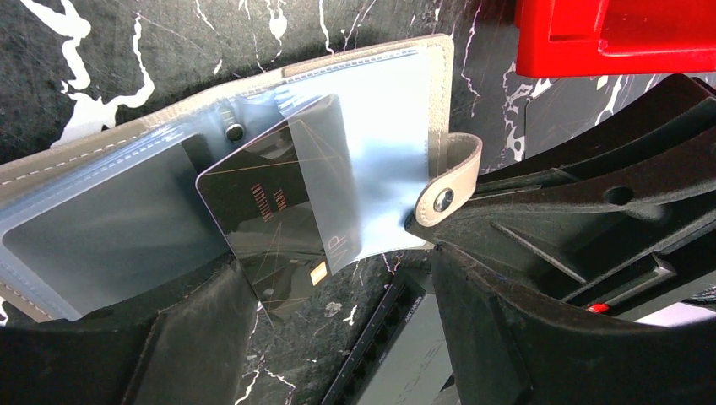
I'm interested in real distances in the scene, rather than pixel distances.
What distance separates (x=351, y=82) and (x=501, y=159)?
0.447 ft

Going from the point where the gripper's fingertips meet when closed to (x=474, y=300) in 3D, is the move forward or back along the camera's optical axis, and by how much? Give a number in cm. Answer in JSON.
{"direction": "back", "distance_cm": 5.1}

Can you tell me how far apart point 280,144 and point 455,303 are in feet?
0.246

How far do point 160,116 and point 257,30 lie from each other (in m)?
0.040

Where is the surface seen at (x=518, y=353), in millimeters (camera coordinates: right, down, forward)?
(34, 30, 74)

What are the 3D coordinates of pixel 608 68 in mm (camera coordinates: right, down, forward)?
(102, -55, 143)

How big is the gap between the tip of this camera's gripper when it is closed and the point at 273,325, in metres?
0.068

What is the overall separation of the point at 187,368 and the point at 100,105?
7.7 centimetres

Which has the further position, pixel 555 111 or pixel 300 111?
pixel 555 111

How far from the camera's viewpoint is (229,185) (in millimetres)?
109

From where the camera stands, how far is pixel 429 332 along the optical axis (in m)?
0.228

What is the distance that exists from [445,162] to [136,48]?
0.381 feet

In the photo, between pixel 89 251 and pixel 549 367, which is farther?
pixel 89 251

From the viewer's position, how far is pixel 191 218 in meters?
0.121

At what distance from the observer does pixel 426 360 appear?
25.0 centimetres

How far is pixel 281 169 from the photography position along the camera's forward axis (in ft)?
0.390

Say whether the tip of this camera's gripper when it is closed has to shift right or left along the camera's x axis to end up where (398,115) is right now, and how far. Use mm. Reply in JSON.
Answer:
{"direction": "right", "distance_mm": 20}

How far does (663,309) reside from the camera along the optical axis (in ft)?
0.542

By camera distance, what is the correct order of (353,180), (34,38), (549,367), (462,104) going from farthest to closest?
(462,104) → (353,180) → (34,38) → (549,367)

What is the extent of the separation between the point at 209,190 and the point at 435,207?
0.085 m

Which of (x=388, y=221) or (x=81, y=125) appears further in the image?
(x=388, y=221)

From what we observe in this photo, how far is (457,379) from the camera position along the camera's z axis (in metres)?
0.116

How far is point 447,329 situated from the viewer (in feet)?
0.418

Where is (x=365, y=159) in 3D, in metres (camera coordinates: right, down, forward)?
(0.005, -0.018, 0.140)

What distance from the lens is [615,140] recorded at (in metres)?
0.147

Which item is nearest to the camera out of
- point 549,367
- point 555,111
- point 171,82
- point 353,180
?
point 549,367

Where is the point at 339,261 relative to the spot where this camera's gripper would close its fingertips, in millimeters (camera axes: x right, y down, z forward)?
(-3, 6, 10)
